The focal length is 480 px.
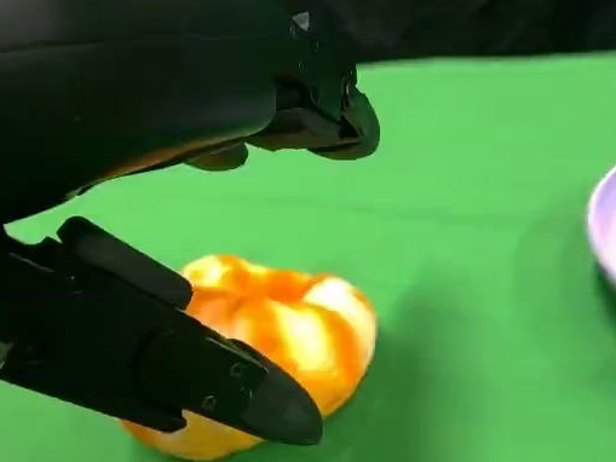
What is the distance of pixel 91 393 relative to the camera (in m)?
0.083

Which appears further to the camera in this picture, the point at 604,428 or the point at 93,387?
the point at 604,428

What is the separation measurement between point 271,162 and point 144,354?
1.023ft

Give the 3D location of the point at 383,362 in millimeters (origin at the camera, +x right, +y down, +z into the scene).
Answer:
(30, 52, 188)

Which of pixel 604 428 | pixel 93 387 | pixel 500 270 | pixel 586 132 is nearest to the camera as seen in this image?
pixel 93 387

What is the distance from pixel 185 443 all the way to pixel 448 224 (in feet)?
0.571

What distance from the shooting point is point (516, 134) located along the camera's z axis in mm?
330

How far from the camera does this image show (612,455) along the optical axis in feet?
0.456

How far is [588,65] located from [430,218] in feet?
0.798

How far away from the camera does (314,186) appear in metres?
0.334

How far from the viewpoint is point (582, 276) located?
203 mm

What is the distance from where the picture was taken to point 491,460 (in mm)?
146

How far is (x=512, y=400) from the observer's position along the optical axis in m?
0.161

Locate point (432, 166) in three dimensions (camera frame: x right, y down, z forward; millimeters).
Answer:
(81, -42, 319)

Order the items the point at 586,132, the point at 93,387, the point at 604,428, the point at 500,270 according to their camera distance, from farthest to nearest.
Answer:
the point at 586,132 → the point at 500,270 → the point at 604,428 → the point at 93,387

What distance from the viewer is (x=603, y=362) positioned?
0.166m

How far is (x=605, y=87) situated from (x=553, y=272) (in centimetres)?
22.2

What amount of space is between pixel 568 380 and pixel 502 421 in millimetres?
28

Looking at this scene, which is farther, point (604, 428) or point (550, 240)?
point (550, 240)

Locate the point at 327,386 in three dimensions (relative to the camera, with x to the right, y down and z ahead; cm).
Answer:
(0.6, 4.9, 14.8)

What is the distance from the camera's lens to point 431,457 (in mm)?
150

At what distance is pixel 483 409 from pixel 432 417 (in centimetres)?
1.7
